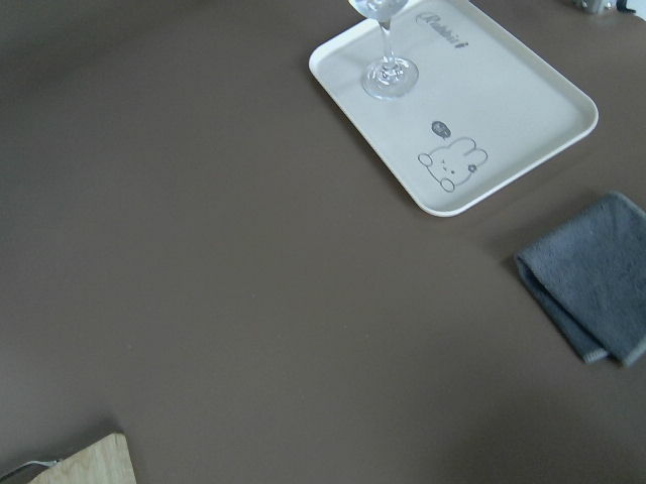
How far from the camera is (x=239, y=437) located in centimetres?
43.2

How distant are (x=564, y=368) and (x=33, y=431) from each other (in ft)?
1.700

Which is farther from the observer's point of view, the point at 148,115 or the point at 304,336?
the point at 148,115

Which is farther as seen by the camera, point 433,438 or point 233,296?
point 233,296

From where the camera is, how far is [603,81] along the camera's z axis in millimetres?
515

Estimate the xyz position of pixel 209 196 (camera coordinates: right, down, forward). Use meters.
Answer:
(-0.138, -0.054, 0.562)

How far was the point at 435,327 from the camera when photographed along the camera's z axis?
438 millimetres

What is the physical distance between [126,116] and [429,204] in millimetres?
442

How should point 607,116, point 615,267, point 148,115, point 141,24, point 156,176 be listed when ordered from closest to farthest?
point 615,267, point 607,116, point 156,176, point 148,115, point 141,24

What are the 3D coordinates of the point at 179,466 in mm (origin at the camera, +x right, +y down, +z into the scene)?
(-134, 209, 431)

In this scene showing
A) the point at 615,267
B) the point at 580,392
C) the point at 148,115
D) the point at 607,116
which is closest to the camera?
the point at 580,392

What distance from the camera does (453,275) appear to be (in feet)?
1.494

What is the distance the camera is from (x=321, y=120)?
576 mm

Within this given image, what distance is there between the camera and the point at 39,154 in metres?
0.658

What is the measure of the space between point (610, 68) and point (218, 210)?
1.550 feet

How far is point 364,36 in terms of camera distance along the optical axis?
62.0 centimetres

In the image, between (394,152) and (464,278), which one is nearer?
(464,278)

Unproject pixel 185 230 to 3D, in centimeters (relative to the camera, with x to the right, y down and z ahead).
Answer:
(-16.3, -1.2, 54.7)

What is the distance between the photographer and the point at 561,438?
14.85 inches

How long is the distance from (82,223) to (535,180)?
1.749 feet

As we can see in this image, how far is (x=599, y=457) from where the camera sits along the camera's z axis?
1.200ft

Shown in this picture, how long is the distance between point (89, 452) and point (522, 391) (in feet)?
1.314

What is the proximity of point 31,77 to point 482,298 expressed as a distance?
756 millimetres
